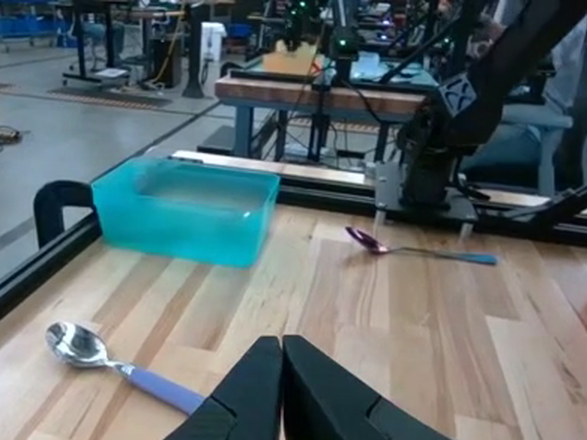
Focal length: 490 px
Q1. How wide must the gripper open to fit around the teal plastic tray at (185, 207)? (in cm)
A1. 18.8 cm

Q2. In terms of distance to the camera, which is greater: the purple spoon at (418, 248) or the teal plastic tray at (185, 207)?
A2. the purple spoon

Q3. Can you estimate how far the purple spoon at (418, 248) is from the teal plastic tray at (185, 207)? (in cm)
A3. 27.9 cm

